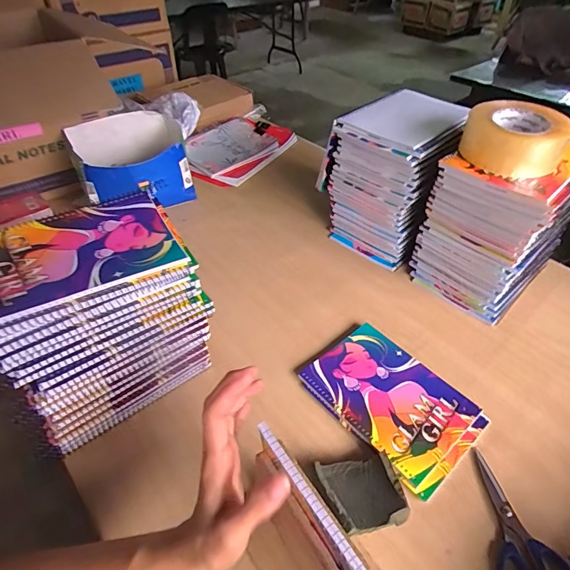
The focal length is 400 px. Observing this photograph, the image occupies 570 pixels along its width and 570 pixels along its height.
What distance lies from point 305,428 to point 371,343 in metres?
0.17

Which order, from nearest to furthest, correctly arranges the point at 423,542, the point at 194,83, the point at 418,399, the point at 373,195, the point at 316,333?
the point at 423,542 < the point at 418,399 < the point at 316,333 < the point at 373,195 < the point at 194,83

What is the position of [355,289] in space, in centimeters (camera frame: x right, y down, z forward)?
(12.7, 0.7, 70.7)

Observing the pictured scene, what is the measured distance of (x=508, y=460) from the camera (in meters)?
0.49

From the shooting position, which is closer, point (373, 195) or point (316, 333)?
point (316, 333)

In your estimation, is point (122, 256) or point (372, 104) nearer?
point (122, 256)

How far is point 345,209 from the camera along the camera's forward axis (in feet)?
2.53

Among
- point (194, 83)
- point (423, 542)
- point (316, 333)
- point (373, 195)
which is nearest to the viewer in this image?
point (423, 542)

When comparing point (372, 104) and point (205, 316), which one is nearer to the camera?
point (205, 316)

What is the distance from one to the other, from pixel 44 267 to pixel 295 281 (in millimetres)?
404

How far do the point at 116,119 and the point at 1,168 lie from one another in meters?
0.26

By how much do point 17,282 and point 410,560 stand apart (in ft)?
1.59

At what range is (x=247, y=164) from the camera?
3.405 ft

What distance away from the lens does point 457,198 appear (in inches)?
23.04

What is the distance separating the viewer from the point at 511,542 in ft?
1.37

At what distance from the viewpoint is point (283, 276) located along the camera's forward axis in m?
0.71

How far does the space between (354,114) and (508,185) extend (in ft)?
0.93

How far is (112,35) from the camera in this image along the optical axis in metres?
1.26

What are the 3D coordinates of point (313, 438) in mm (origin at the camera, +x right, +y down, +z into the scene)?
(36, 196, 504)

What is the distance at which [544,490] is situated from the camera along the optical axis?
0.47 metres

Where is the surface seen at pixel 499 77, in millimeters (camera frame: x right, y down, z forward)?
(1257, -1215, 2322)

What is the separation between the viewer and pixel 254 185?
0.99 meters

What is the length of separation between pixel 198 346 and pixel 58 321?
0.19 m
